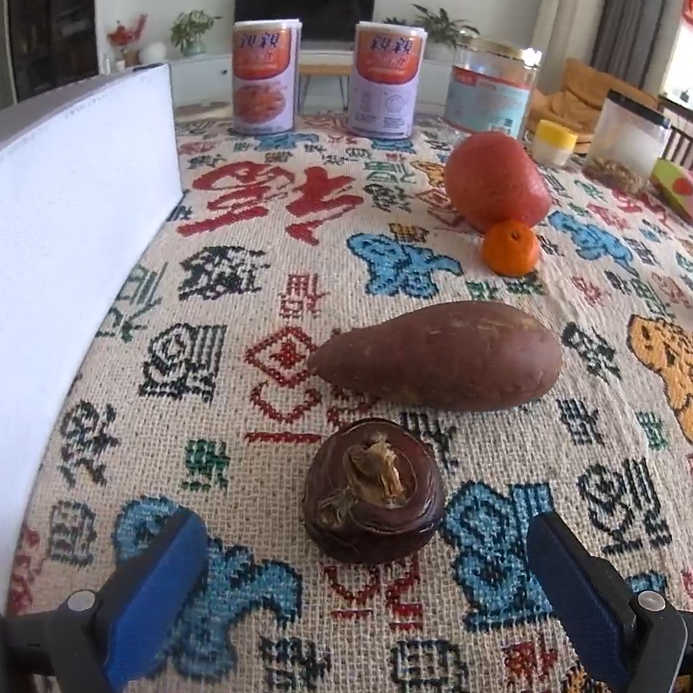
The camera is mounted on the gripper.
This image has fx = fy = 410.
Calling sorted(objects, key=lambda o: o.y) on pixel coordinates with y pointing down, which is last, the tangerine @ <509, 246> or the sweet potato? the sweet potato
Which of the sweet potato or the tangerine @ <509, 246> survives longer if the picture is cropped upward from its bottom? the tangerine
